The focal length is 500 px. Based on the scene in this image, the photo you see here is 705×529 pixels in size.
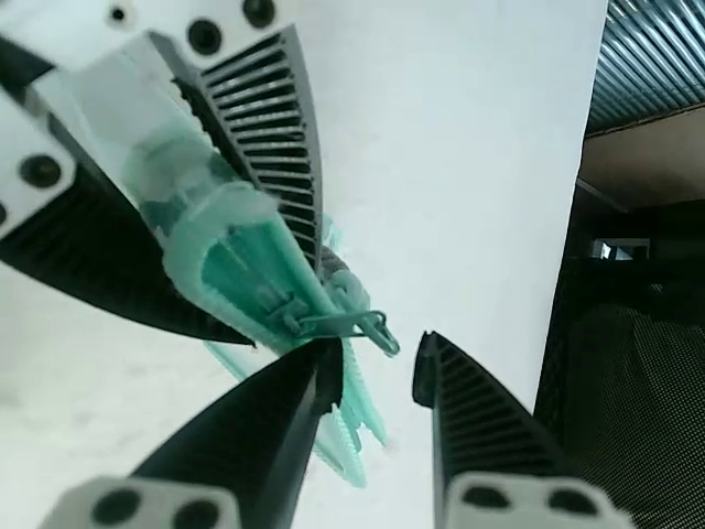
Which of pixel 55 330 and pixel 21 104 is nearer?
pixel 21 104

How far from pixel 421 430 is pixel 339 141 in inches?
9.76

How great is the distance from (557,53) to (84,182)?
1.537 ft

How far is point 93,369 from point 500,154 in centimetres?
35.1

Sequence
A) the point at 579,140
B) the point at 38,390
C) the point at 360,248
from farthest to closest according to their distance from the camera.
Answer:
the point at 579,140 → the point at 360,248 → the point at 38,390

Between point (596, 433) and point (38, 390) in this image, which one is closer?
point (38, 390)

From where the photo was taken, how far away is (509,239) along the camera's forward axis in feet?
1.504

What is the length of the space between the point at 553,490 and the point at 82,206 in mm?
107

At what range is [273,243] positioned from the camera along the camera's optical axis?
131 mm

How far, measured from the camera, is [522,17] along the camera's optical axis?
0.431m

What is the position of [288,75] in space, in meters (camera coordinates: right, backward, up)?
(-0.016, -0.110, 0.042)

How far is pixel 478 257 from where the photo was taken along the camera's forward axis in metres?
0.437

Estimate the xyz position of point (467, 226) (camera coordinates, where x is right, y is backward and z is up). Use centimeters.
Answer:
(9.0, -42.4, 3.3)

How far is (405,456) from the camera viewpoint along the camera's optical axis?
41.7 centimetres

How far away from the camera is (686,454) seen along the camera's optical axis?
55.1 centimetres

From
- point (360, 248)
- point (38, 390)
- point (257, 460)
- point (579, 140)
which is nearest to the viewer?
point (257, 460)

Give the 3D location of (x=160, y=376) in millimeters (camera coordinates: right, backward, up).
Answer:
(-118, -291, -65)

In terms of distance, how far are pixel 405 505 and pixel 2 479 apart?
296 mm

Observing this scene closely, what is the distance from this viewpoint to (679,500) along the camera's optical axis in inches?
21.60

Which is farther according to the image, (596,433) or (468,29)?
(596,433)

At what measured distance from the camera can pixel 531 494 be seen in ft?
0.245

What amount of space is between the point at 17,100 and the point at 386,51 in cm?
30.2

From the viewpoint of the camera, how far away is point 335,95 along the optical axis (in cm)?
33.3
